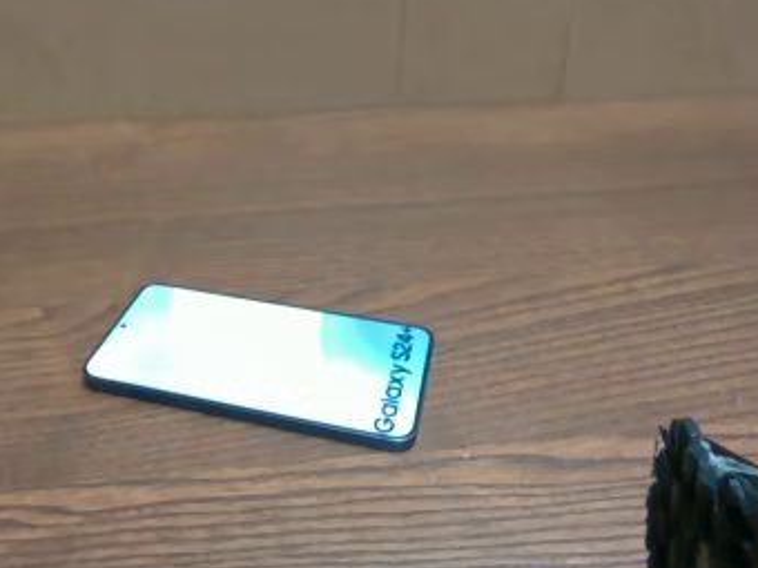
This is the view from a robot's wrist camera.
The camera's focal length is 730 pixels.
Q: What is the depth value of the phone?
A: 13.5 inches
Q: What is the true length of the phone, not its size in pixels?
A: 6.3 inches
